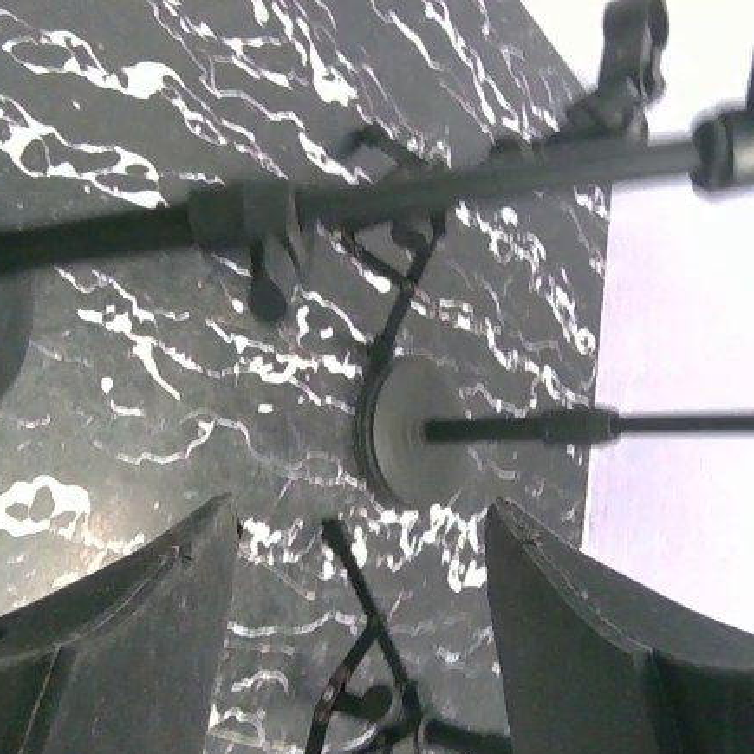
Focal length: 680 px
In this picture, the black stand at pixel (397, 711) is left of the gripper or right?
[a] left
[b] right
b
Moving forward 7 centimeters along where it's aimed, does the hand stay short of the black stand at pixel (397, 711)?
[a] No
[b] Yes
a
